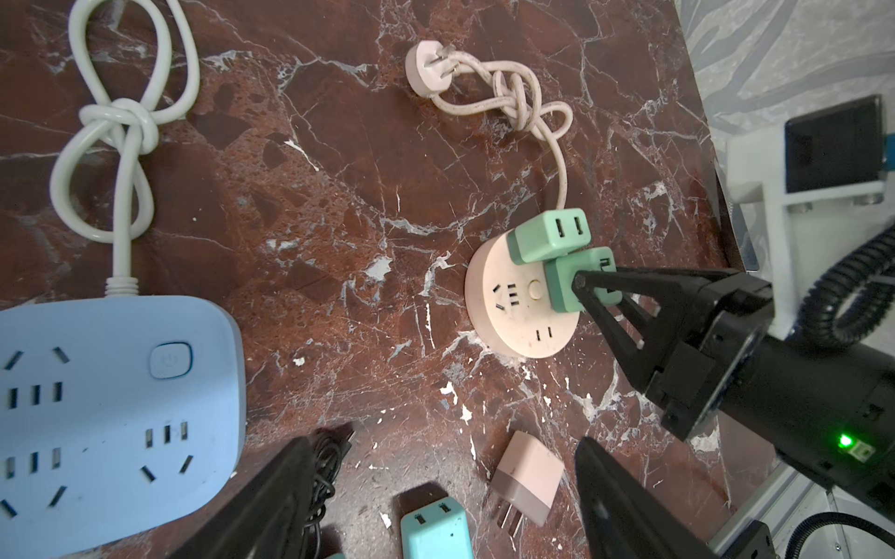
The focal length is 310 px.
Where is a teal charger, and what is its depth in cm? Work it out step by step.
Location: (433, 527)
Edges: (401, 533), (467, 527)
Size in the image = sqrt((467 - 401)^2 + (533 - 527)^2) = 66 px
Real size ≈ 4.2 cm
Depth = focal length * real size / size in the image = 310 * 4.2 / 66 = 19.7 cm
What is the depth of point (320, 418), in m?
0.200
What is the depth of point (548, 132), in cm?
28.6
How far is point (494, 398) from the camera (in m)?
0.256
